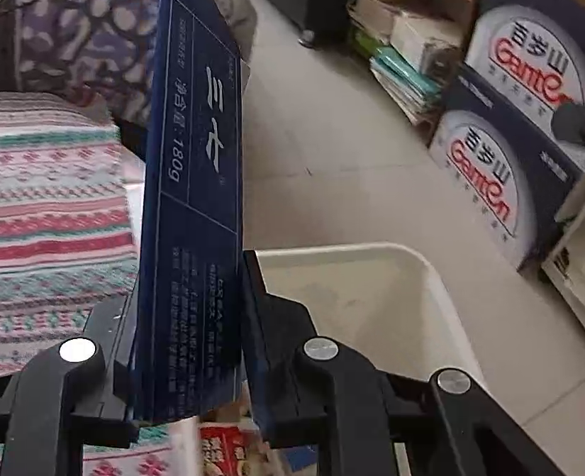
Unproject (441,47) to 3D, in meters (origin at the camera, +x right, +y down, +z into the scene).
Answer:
(0.354, -0.404, 0.882)

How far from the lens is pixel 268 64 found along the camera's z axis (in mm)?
1172

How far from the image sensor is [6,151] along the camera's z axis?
37.1 cm

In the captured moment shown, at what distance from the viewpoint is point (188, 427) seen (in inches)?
9.89

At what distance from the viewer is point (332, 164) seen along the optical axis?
2.960ft

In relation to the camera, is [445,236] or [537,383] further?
[445,236]

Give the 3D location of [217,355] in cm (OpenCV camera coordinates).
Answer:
(-1.6, 2.7, 9.8)

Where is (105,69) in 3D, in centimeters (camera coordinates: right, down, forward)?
(-24.3, -21.9, 50.6)

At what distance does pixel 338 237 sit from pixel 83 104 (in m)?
0.469

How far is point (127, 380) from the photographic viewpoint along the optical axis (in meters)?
0.073

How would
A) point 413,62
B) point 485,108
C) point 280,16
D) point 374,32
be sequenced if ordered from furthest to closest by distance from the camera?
point 280,16 → point 374,32 → point 413,62 → point 485,108

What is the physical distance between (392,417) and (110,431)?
49 millimetres

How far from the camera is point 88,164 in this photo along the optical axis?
15.31 inches

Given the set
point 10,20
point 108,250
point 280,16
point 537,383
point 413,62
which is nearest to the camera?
point 108,250

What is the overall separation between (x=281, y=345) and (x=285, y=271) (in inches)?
11.17

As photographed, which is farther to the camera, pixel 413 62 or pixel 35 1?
pixel 413 62

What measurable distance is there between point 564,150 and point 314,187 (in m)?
0.480

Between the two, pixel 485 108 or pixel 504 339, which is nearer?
pixel 504 339

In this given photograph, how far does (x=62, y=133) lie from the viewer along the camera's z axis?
1.323ft

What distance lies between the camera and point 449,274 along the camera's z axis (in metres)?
0.754

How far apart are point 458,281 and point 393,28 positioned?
2.118 ft

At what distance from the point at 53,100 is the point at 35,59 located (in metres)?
0.078

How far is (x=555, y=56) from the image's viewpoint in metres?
0.607
